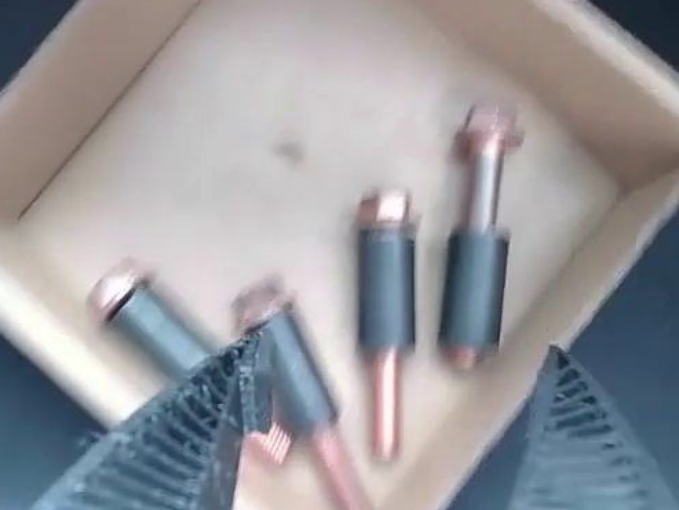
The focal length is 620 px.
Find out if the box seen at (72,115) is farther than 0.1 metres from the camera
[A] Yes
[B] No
[A] Yes

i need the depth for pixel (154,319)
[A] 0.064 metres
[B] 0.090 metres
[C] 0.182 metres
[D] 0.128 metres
[C] 0.182 metres

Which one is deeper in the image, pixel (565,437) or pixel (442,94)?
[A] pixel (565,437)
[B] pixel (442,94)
[B] pixel (442,94)

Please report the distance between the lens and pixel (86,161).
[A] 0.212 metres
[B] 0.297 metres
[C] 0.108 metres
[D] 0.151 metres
[A] 0.212 metres

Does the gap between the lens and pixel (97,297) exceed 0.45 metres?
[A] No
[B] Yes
[A] No

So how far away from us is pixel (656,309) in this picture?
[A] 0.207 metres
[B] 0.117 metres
[A] 0.207 metres

